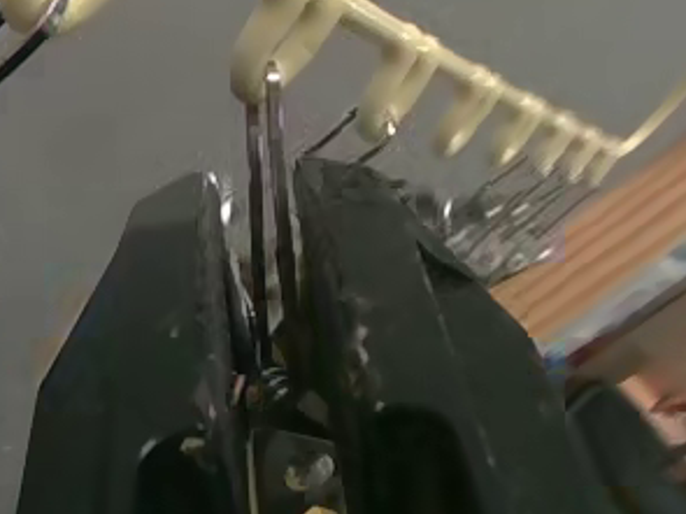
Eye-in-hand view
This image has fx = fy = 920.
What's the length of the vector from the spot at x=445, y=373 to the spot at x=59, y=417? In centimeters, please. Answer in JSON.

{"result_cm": 2.8}

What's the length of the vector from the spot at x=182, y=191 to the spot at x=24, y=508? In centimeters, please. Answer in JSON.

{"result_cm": 3.8}

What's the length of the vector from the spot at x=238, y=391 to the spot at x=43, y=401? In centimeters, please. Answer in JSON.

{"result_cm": 1.6}

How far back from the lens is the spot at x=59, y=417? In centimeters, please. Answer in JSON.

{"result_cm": 6.7}

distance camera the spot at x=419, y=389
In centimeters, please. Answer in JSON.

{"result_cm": 6.6}

